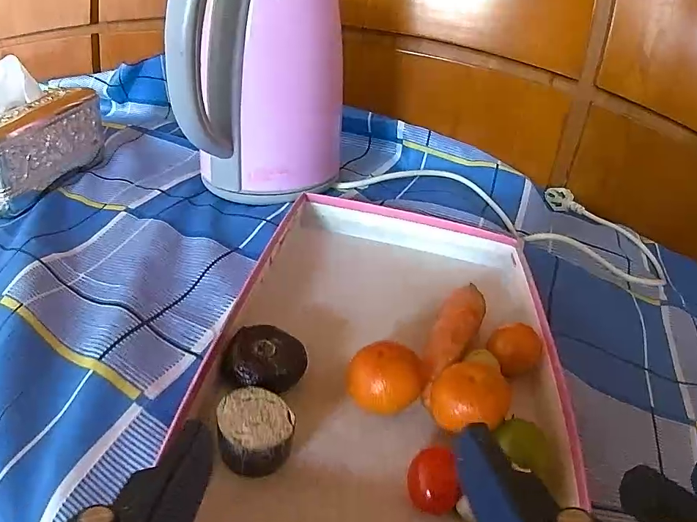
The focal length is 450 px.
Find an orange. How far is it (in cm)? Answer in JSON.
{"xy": [383, 374], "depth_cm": 21.7}
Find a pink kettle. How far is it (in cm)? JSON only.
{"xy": [253, 20], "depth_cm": 30.2}
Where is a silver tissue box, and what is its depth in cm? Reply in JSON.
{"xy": [9, 156], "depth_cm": 34.3}
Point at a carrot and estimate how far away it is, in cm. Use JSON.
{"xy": [461, 315], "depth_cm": 26.7}
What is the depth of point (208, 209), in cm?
39.2
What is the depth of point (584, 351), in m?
0.302
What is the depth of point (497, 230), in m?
0.386
